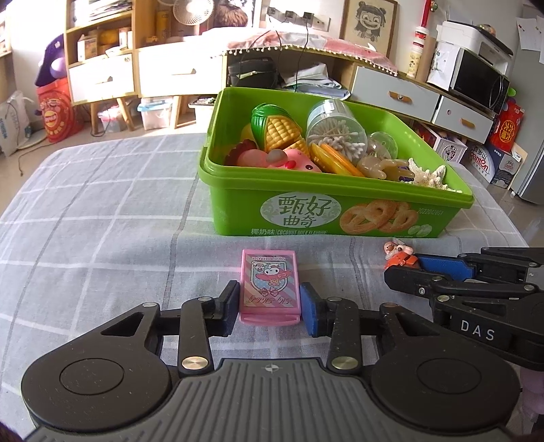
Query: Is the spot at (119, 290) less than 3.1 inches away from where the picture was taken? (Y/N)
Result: N
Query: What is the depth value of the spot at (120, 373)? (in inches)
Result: 2.0 inches
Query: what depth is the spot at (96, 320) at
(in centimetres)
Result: 13.7 centimetres
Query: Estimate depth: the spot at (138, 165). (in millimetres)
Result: 266 millimetres
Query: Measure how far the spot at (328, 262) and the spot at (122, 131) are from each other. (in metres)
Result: 1.263 metres
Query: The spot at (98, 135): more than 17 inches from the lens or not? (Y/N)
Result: Y
